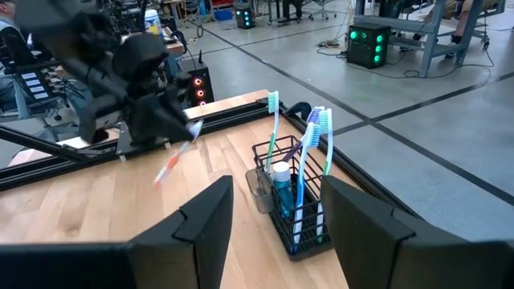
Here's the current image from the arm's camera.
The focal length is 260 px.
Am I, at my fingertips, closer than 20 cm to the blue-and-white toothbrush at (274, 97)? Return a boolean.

false

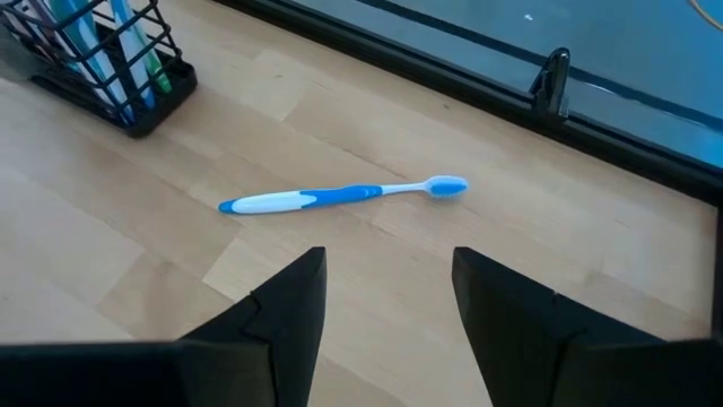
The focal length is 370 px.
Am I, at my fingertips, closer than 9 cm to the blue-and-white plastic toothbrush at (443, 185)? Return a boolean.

false

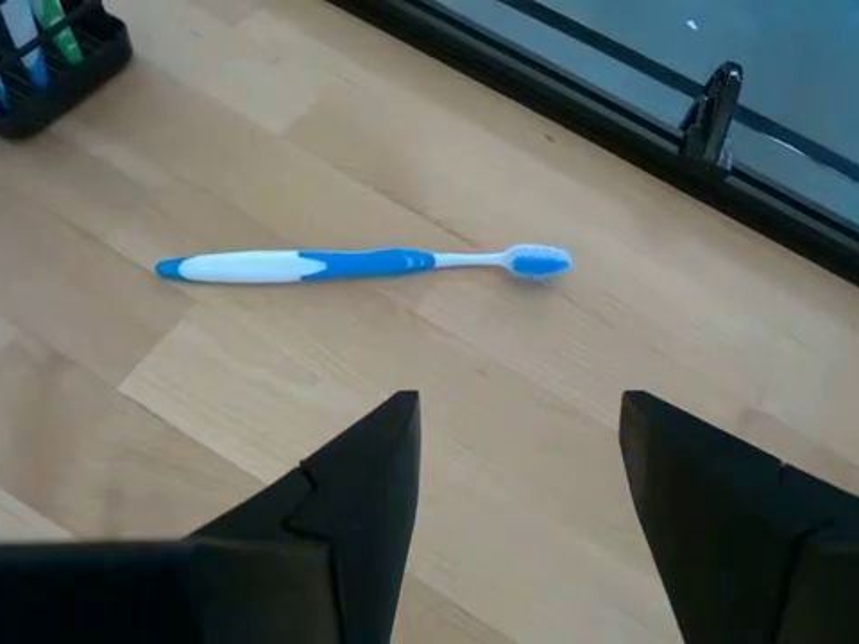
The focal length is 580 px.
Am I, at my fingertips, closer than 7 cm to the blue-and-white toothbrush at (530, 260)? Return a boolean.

false

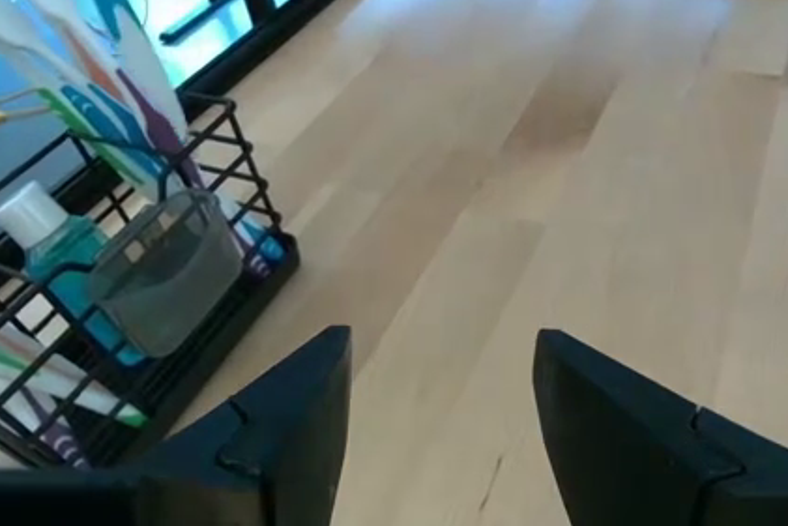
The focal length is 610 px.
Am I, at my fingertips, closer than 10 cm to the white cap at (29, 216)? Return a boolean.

false

